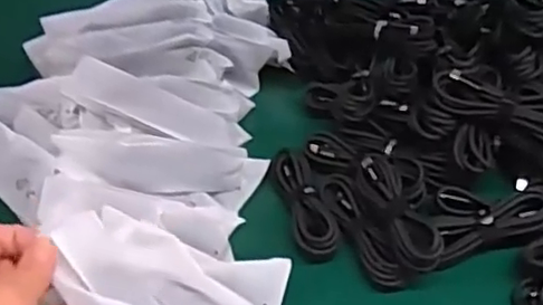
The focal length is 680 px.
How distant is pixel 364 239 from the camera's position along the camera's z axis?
0.501 meters

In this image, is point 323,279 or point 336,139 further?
point 336,139

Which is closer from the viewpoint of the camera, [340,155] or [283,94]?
[340,155]

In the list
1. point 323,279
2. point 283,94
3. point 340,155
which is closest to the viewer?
point 323,279

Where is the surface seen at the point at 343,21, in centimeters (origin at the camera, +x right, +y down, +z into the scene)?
(7.0, -12.4, 66.3)

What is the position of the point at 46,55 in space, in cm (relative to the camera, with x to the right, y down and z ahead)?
(-21.0, -9.0, 66.1)

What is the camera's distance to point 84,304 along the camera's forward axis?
389 mm

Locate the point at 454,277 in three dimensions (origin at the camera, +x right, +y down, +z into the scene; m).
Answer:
(0.136, 0.093, 0.494)

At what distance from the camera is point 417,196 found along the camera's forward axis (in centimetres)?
52.5

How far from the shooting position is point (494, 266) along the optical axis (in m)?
0.491

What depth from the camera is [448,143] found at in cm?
53.4

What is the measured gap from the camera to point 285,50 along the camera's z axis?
642mm

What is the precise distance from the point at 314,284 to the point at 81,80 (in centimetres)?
27.1

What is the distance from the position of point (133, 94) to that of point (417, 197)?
0.837 feet

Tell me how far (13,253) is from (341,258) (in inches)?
9.15

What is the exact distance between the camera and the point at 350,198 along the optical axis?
52.6 centimetres

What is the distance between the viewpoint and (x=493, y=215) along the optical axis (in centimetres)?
48.6

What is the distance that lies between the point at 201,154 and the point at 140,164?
0.050 meters

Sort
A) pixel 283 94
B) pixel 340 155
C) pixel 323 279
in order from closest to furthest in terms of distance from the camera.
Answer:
pixel 323 279, pixel 340 155, pixel 283 94

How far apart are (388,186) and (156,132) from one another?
0.679 feet

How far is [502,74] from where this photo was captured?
56.0 centimetres

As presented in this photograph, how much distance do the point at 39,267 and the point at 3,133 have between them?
24.0 centimetres
